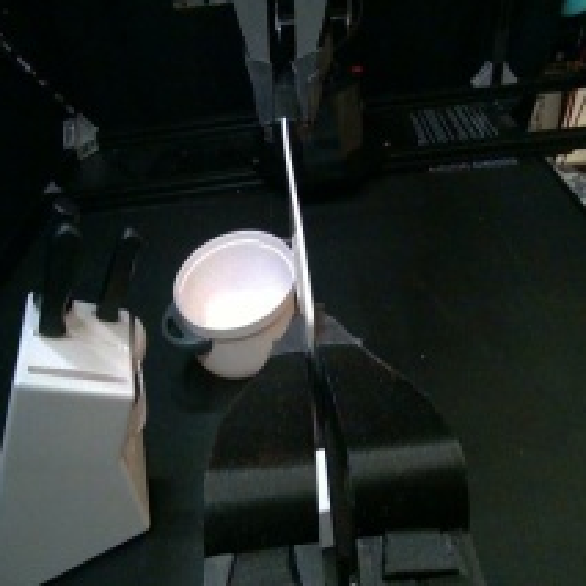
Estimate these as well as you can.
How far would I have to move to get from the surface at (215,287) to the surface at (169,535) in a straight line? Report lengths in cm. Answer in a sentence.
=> The actual distance between the surface at (215,287) and the surface at (169,535) is close to 15.4 centimeters.
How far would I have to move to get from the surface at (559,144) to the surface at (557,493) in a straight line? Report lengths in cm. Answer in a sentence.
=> The actual distance between the surface at (559,144) and the surface at (557,493) is close to 36.6 centimeters.
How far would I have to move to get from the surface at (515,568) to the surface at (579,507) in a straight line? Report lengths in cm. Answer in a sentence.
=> The actual distance between the surface at (515,568) and the surface at (579,507) is close to 5.5 centimeters.
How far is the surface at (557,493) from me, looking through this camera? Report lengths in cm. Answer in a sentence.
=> The estimated depth of the surface at (557,493) from the camera is 26.9 centimeters.
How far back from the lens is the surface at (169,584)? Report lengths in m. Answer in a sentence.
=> The distance from the camera to the surface at (169,584) is 0.263 meters.
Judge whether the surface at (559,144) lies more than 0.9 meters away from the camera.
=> nope
